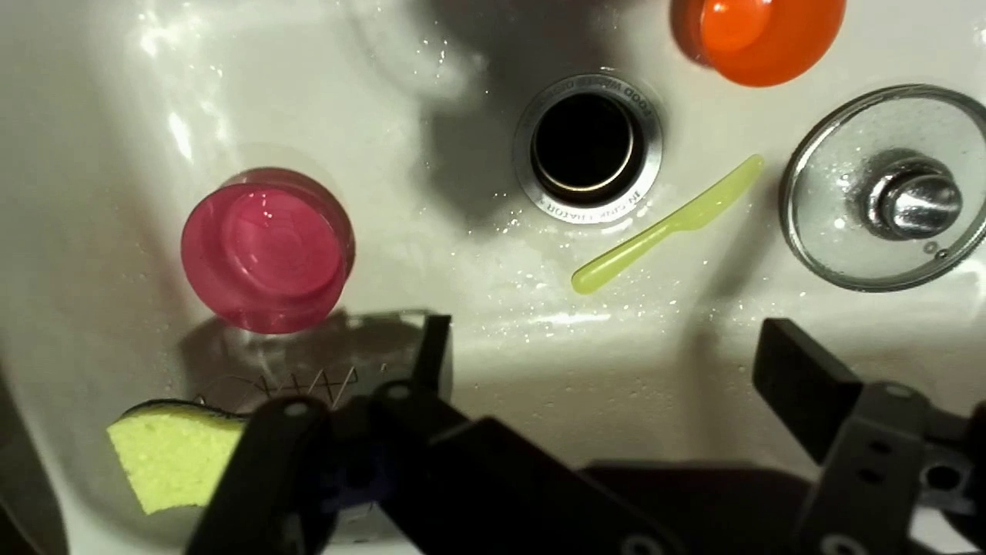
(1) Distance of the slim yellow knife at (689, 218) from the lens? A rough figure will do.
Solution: Approx. 45 centimetres
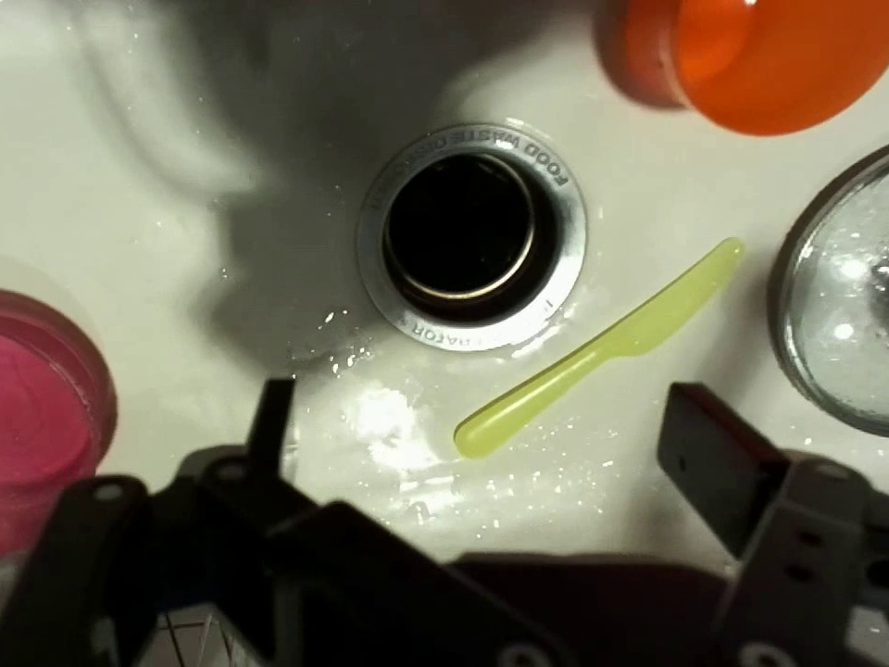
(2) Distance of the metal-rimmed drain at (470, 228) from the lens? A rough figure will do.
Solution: Approx. 34 centimetres
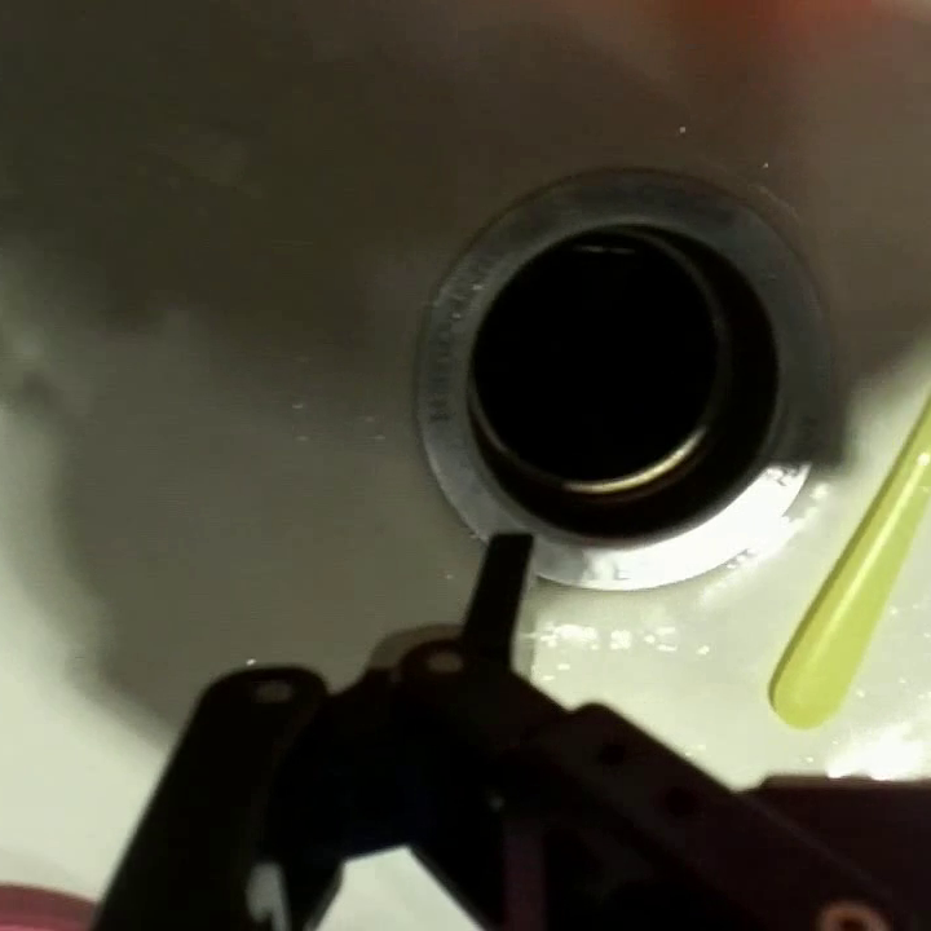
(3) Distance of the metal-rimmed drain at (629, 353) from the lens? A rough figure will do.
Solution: Approx. 25 centimetres
